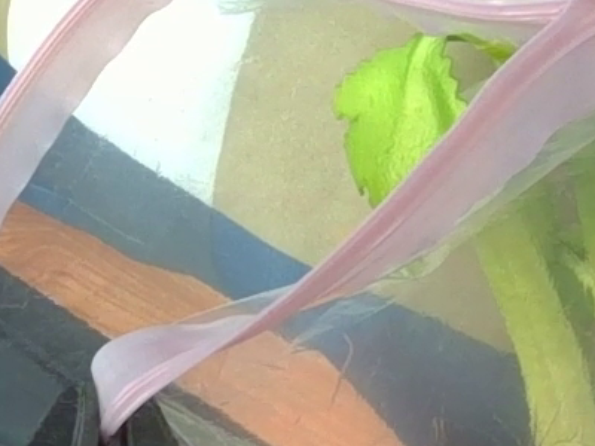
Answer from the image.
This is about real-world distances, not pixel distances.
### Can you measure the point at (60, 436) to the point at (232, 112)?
approx. 0.216 m

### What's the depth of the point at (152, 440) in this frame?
approx. 0.115 m

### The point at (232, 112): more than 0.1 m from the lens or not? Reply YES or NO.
YES

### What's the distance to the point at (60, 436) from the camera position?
approx. 0.116 m

